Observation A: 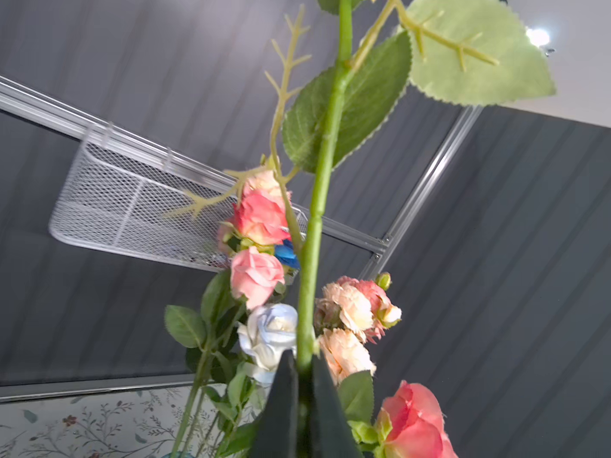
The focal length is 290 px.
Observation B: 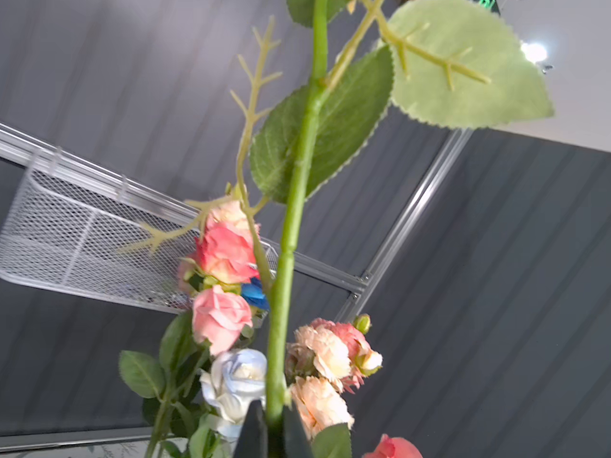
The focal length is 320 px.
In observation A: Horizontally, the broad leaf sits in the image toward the right.
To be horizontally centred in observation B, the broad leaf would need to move left.
